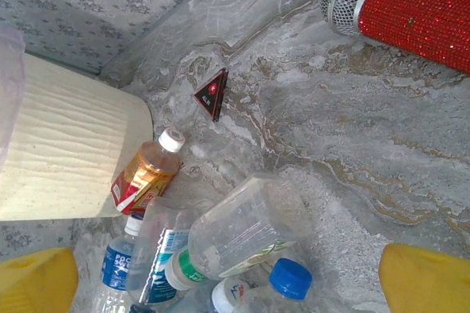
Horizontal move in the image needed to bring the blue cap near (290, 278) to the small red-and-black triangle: left.
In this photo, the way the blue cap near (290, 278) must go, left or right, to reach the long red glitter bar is right.
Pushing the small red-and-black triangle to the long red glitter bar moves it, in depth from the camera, closer
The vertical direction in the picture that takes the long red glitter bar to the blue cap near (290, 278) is down.
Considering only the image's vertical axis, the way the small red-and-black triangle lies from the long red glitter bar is down.
